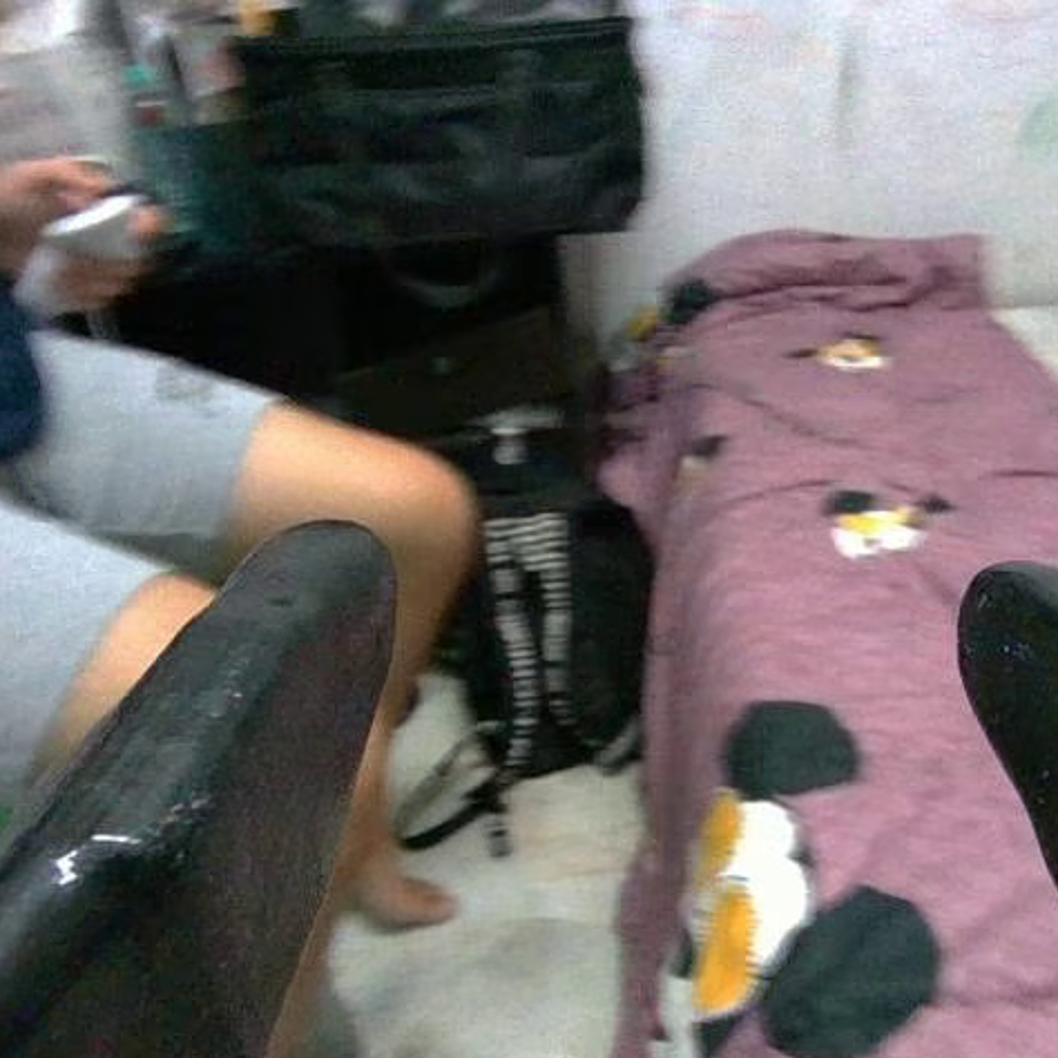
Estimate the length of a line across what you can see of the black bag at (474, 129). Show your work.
Physical size ≈ 42.9 cm
Edge pixels: (250, 153), (638, 113)
Size in the image = √((638 - 250)² + (153 - 113)²) = 390 px
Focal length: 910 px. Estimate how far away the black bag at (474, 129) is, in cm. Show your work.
Distance from the camera = focal length · physical size / size in the image = 910 · 42.9 / 390 = 100.1 cm
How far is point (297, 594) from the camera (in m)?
0.080
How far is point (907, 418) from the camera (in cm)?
103.6
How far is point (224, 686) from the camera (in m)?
0.066
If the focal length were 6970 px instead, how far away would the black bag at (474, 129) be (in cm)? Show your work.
Distance from the camera = focal length · physical size / size in the image = 6970 · 42.9 / 390 = 766.7 cm
